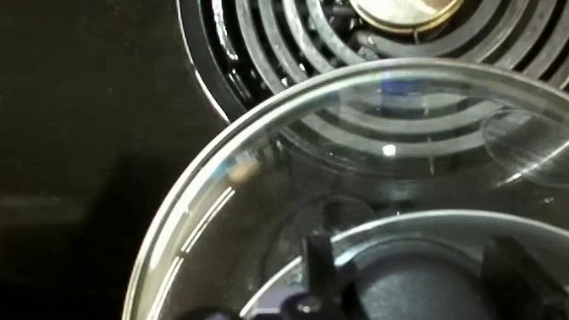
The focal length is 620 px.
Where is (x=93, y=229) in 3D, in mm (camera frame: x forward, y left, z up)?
(348, 106, -39)

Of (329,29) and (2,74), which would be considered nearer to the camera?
(329,29)

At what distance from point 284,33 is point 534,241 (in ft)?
0.604

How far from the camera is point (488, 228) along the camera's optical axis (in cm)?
17.6

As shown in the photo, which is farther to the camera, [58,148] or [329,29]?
[58,148]

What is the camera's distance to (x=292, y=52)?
31.9 cm

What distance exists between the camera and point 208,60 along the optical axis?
33.4 centimetres

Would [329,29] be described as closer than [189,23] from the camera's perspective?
Yes

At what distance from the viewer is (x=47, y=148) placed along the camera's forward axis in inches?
13.93

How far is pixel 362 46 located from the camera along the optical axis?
12.28 inches

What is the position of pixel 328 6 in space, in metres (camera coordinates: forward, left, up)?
(0.316, -0.022, 0.076)

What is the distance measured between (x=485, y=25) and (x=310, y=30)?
84 mm

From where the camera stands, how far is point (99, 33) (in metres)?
0.350

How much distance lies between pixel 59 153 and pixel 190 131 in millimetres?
77

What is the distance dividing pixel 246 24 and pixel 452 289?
0.668 feet

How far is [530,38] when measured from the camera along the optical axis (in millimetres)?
293

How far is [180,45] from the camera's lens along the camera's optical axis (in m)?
0.340

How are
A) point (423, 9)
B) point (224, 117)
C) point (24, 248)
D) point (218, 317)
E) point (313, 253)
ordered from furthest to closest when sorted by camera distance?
point (24, 248), point (224, 117), point (423, 9), point (313, 253), point (218, 317)

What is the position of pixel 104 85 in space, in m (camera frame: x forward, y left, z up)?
(0.348, 0.098, 0.040)

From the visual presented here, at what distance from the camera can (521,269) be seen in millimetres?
141

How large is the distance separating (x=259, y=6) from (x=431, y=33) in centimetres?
8.7

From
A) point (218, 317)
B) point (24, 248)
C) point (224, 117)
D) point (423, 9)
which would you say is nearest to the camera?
point (218, 317)

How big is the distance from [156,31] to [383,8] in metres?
0.122
